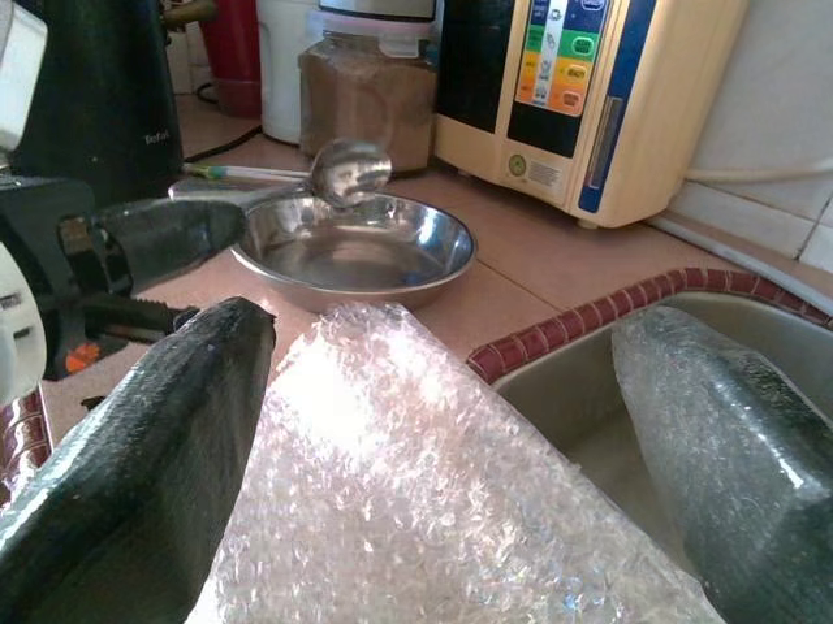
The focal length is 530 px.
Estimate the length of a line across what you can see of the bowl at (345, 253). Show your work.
True span ~ 15.1 cm
Opposite edges: (236, 255), (475, 251)
Apparent span = sqrt((475 - 236)**2 + (255 - 251)**2) = 239 px
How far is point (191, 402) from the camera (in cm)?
6.5
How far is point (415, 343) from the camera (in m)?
0.227
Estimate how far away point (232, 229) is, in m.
0.248
